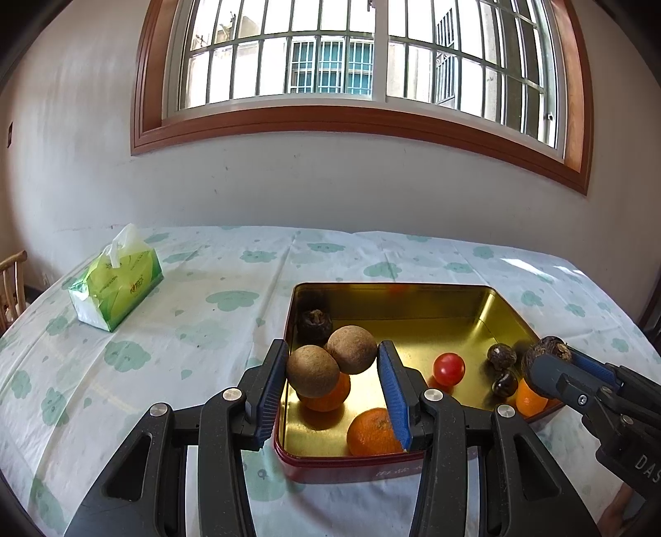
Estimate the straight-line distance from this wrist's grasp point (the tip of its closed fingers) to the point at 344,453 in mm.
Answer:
90

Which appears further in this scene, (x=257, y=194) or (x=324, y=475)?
(x=257, y=194)

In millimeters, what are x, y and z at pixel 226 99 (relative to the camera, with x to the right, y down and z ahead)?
(-372, -638, 672)

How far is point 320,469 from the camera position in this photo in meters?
0.111

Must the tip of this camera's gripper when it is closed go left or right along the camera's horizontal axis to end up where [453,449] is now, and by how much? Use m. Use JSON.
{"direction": "right", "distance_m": 0.033}

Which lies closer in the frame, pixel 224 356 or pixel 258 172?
pixel 224 356

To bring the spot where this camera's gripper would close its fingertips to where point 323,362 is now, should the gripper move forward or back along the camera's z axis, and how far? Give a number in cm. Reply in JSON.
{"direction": "back", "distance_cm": 2.6}

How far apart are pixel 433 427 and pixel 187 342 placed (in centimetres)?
24.8

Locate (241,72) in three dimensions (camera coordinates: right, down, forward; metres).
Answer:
(-0.317, -0.724, 0.622)

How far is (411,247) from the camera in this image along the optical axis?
47.8 cm

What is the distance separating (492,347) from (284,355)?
0.217 meters

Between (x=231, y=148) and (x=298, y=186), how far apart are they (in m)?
0.214

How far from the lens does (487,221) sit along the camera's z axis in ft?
2.005

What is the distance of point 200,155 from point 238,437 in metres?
0.722

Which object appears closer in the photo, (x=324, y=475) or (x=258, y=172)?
(x=324, y=475)

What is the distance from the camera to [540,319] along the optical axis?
285mm

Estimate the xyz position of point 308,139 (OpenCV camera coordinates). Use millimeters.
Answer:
(-58, -342, 552)

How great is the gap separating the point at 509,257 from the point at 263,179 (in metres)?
0.630

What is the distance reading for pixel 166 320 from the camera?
25.5cm

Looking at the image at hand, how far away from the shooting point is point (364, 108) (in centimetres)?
49.8

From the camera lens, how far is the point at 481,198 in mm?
583

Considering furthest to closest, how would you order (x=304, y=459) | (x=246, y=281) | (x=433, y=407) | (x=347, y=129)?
(x=347, y=129)
(x=246, y=281)
(x=304, y=459)
(x=433, y=407)

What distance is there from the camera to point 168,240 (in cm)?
46.4

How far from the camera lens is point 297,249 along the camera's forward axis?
17.38 inches

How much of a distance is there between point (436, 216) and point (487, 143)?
0.848ft

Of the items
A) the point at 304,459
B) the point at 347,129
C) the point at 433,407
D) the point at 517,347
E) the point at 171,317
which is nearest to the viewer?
the point at 433,407

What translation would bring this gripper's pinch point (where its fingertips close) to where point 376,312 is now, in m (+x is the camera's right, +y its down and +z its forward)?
(0.050, 0.001, 0.146)
